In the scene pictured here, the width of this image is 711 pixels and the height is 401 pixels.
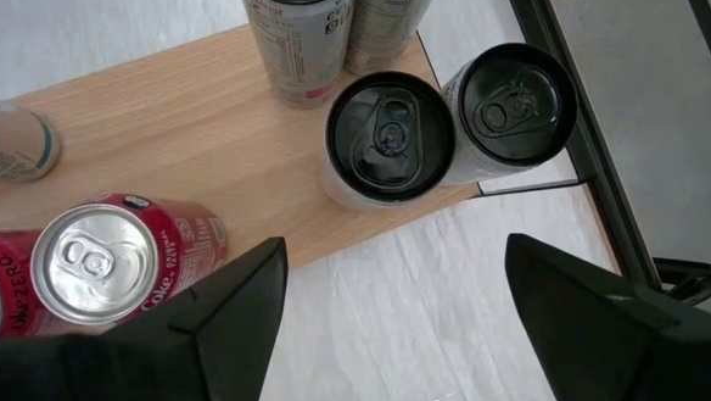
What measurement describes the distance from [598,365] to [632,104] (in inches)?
60.05

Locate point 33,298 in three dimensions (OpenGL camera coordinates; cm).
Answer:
(-14.7, -4.5, -18.1)

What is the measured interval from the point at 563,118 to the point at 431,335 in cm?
24.7

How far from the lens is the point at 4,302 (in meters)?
0.171

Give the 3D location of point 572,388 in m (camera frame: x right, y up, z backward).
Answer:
(0.044, -0.038, -0.080)

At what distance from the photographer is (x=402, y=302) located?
35.5 cm

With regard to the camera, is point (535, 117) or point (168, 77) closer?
point (535, 117)

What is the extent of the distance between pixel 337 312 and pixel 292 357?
0.054 meters

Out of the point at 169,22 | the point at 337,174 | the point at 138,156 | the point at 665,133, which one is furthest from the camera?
the point at 665,133

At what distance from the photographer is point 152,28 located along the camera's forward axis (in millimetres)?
349

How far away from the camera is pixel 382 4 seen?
0.706 feet

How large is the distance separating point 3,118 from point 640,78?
1609 mm

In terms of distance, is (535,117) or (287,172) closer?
(535,117)

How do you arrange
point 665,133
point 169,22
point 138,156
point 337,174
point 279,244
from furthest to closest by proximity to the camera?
point 665,133
point 169,22
point 138,156
point 337,174
point 279,244

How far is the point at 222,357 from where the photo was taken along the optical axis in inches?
2.61

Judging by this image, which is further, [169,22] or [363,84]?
[169,22]

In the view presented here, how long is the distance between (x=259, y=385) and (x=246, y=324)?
0.019 m

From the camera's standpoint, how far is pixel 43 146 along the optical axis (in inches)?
10.70

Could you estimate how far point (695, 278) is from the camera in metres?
0.360

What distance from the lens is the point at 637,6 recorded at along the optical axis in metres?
1.303

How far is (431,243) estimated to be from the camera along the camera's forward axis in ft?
1.185

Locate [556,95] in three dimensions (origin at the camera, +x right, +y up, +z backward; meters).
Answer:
(0.086, 0.045, -0.166)

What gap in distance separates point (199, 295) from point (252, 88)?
26.5 cm
